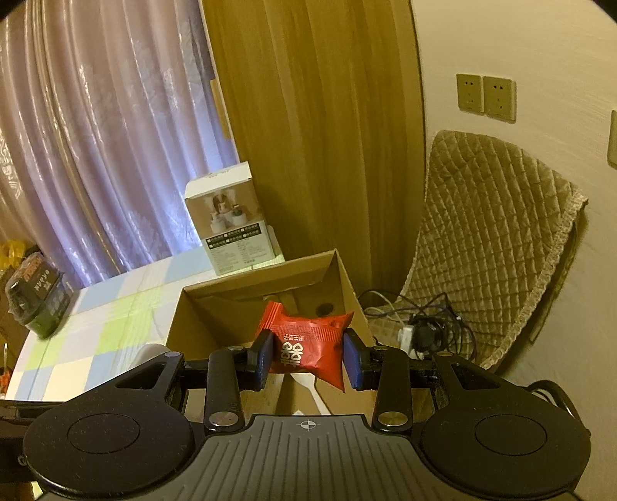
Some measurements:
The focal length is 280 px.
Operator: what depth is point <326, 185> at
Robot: I'd say 0.716 meters.
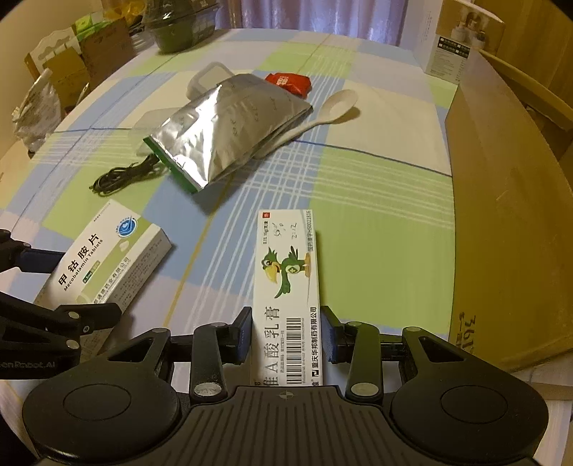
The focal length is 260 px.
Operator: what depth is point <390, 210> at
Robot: I'd say 0.223 meters.
